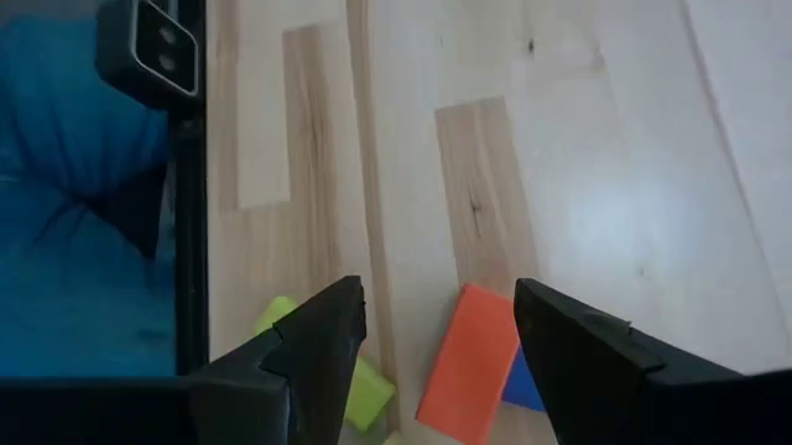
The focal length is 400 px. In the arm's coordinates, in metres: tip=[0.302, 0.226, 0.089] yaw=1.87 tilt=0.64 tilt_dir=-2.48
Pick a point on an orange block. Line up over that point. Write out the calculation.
Orange block: at (469, 366)
Going straight down, the gripper lands at: (466, 301)
Offset right in the picture ≈ 0.001 m
Offset up in the picture ≈ -0.025 m
Picture right, in the arm's axes = (cos(yaw), sin(yaw)) = (cos(1.87), sin(1.87)) = (-0.295, 0.956)
Picture up, in the arm's axes = (-sin(yaw), cos(yaw)) = (-0.956, -0.295)
Move = offset right * picture right + offset up * picture up = 0.001 * (-0.295, 0.956) + (-0.025) * (-0.956, -0.295) = (0.024, 0.008) m
Target = tip + move = (0.302, 0.226) + (0.024, 0.008) = (0.326, 0.234) m
Distance to move = sqrt(0.024^2 + 0.008^2) = 0.025 m
Already lined up (within 0.02 m)? 0.025 >= 0.02, so no
